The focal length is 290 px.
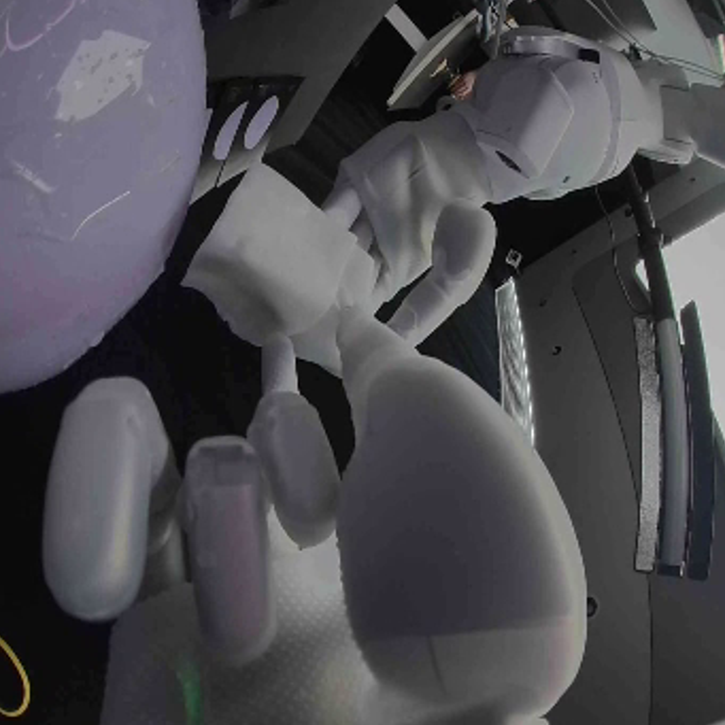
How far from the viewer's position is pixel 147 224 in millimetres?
80

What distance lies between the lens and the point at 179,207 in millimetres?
97

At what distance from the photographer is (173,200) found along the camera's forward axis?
8.9 centimetres

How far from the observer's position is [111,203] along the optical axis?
61mm

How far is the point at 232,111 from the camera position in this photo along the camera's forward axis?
29.8cm

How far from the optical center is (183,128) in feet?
0.251

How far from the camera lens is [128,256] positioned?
7.7cm
